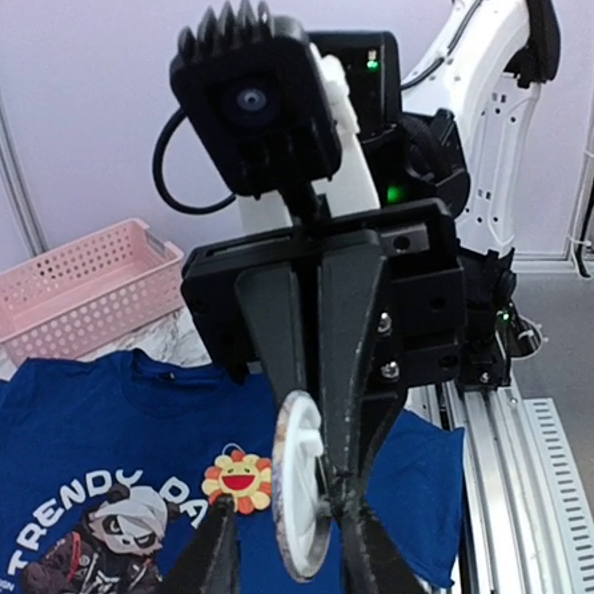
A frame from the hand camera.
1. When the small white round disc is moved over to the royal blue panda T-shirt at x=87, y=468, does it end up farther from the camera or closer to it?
Farther.
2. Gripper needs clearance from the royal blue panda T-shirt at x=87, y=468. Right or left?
Right.
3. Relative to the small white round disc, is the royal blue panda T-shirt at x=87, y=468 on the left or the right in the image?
Left.
